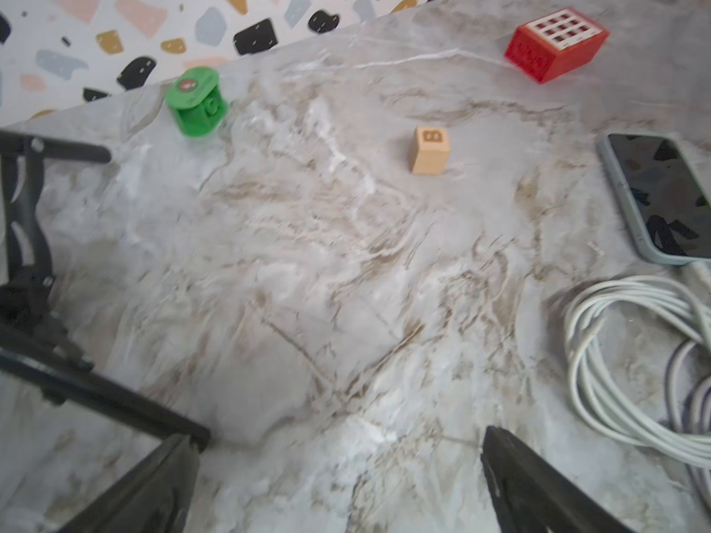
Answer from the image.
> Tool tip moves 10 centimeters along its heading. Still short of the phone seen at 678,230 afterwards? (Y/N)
Y
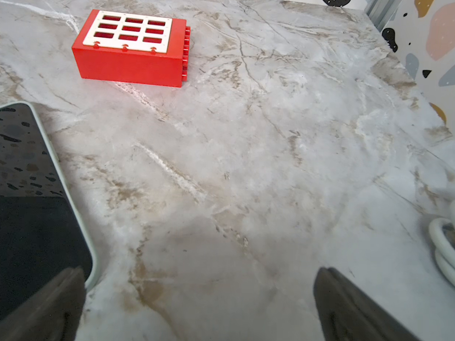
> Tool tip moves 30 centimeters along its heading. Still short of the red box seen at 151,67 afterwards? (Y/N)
N
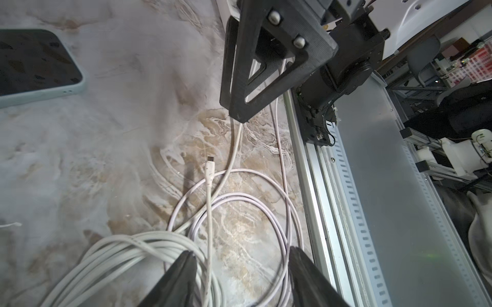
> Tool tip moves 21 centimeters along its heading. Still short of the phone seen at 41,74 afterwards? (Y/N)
N
